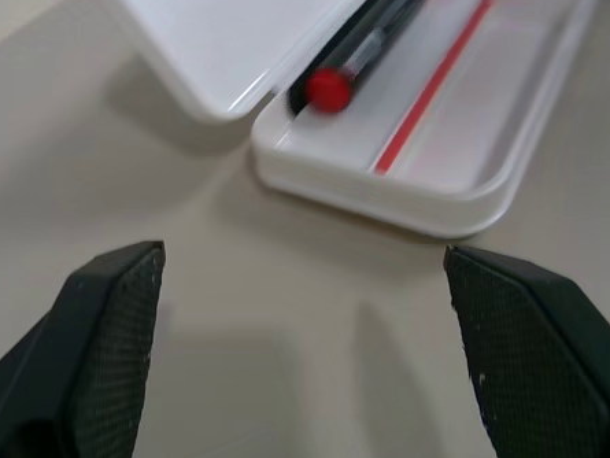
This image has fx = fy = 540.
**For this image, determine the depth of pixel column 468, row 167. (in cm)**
Approx. 18.3 cm

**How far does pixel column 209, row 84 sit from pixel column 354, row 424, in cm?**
Approx. 11.8 cm

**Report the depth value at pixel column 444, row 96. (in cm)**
Approx. 21.3 cm

